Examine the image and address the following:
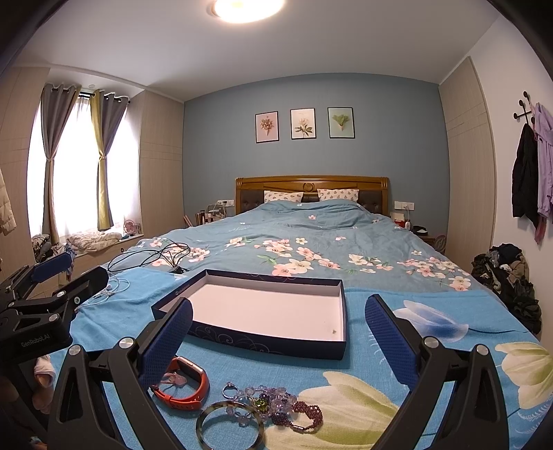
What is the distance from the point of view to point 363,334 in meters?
0.272

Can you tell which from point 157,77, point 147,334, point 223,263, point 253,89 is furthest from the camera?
point 253,89

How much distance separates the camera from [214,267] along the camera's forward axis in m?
0.688

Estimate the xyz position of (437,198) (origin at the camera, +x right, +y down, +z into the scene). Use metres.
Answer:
(1.895, -0.485, 1.959)

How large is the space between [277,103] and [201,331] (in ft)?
8.806

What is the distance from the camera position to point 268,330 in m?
0.298

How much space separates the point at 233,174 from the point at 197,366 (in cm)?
265.5

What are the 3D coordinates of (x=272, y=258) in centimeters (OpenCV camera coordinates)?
(-1.7, 6.5, 73.4)

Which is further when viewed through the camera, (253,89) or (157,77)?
(253,89)

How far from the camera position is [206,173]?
2721 millimetres

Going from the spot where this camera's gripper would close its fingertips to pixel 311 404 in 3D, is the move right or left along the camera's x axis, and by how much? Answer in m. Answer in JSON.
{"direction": "right", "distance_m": 0.033}

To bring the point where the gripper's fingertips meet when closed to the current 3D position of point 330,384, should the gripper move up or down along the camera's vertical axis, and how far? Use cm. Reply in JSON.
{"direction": "down", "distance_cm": 12.3}

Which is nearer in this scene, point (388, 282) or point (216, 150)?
point (388, 282)

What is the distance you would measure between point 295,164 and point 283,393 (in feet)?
8.005

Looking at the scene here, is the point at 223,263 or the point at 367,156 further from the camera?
the point at 367,156

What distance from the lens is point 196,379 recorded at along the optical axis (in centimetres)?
19.0

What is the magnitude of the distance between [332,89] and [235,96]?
4.176ft

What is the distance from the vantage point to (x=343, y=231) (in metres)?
1.357

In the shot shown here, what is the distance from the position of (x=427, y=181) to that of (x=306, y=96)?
1763 mm

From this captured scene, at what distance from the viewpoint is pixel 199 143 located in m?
2.652

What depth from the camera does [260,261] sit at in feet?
2.314

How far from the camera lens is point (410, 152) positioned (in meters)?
1.945

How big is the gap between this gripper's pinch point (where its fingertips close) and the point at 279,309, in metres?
0.241

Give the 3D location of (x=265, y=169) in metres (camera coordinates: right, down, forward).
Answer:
(-0.151, -0.850, 2.484)

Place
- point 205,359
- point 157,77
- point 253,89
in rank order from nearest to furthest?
point 205,359 → point 157,77 → point 253,89

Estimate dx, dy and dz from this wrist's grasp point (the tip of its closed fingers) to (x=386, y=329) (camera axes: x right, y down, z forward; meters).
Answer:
(0.050, 0.005, -0.046)

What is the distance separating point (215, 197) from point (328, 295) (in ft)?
8.660
